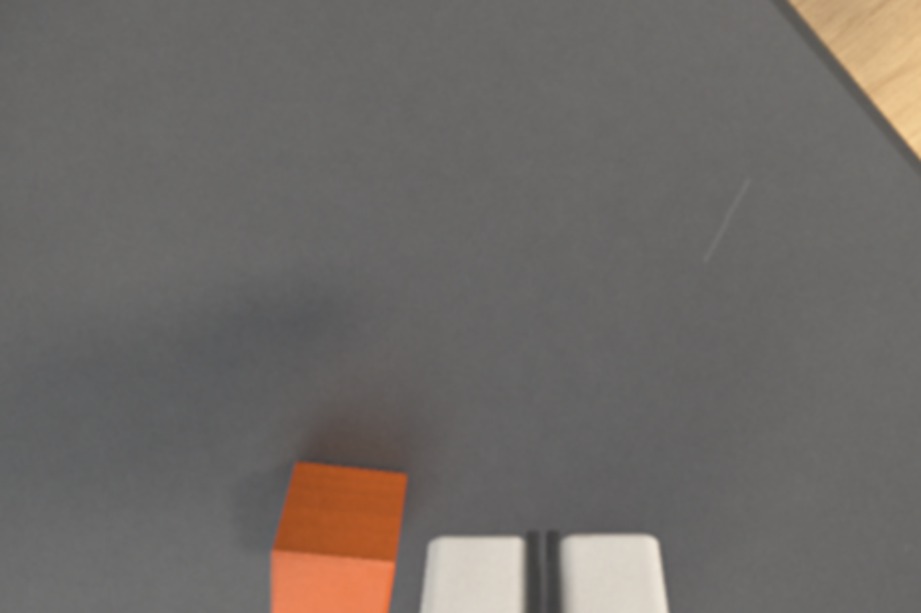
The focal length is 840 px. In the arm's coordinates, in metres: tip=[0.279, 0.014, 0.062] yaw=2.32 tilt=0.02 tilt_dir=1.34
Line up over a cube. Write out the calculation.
Cube: pixel (336, 544)
Going straight down, the gripper lands at: (534, 209)
Gap right in the image ≈ -0.054 m
Gap up in the image ≈ -0.085 m
Image right, in the arm's axes = (cos(yaw), sin(yaw)) = (cos(2.32), sin(2.32)) = (-0.681, 0.732)
Image up, in the arm's axes = (-sin(yaw), cos(yaw)) = (-0.732, -0.681)
Move = gap right · image right + gap up · image up = -0.054 · (-0.681, 0.732) + (-0.085) · (-0.732, -0.681) = (0.099, 0.018) m
New position = tip + move = (0.279, 0.014) + (0.099, 0.018) = (0.378, 0.032) m
Length of the move = √(0.099² + 0.018²) = 0.101 m
Lined up before moving (within 0.02 m)? 0.101 ≥ 0.02, so no
